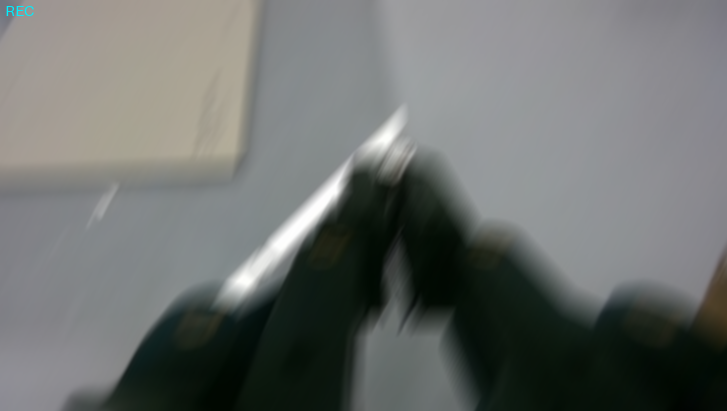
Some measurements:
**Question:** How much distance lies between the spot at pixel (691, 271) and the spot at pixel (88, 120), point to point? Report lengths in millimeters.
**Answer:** 268mm

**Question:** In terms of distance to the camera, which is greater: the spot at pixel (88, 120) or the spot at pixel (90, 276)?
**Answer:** It would be the spot at pixel (88, 120).

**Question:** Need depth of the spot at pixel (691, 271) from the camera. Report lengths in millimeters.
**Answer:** 145mm.

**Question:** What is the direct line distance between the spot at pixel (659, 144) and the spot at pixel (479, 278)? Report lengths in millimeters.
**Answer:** Somewhere around 166mm.

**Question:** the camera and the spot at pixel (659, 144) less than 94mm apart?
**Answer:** No.

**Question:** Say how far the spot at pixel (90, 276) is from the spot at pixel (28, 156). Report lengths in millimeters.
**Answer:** Best guess: 71mm.

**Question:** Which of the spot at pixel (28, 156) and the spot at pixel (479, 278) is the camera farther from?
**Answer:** The spot at pixel (28, 156) is deeper.

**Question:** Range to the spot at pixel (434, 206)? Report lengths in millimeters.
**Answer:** Roughly 86mm from the viewpoint.

